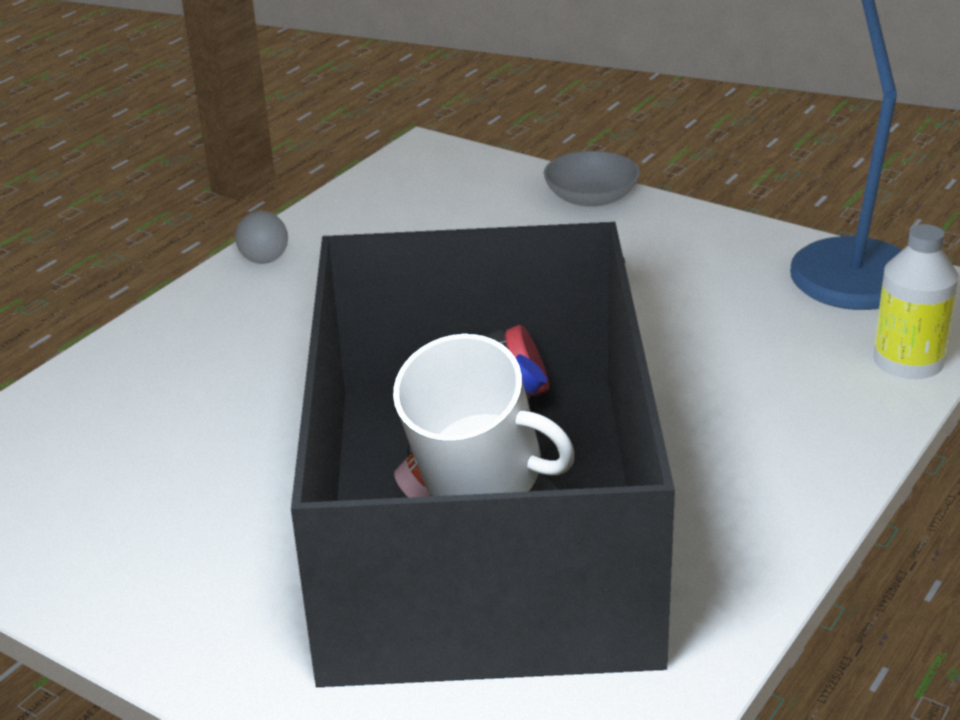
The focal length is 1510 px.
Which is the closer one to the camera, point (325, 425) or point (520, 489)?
point (520, 489)

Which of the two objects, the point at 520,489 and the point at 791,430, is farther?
the point at 791,430

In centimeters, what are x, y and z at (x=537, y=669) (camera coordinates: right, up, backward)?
(4.2, -22.7, -111.2)

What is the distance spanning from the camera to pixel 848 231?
3564 millimetres

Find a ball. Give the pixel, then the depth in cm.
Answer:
(261,237), 160.4 cm

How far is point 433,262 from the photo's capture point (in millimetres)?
1348

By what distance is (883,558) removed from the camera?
8.560 feet

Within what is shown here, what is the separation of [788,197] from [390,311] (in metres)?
2.512

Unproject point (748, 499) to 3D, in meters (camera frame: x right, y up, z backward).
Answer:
(0.227, -0.118, -1.277)

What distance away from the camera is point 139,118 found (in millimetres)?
4255

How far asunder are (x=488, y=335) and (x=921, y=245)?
15.65 inches

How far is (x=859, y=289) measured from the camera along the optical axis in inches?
59.70

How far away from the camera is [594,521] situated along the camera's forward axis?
3.396 ft

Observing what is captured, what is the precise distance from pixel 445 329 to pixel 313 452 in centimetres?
29.7

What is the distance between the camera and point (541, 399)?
140.5 cm

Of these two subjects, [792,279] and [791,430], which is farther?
[792,279]

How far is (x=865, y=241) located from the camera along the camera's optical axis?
1.521 meters

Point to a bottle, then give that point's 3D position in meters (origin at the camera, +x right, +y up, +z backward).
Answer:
[916,307], at (0.396, 0.048, -1.372)

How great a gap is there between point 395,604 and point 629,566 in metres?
0.167
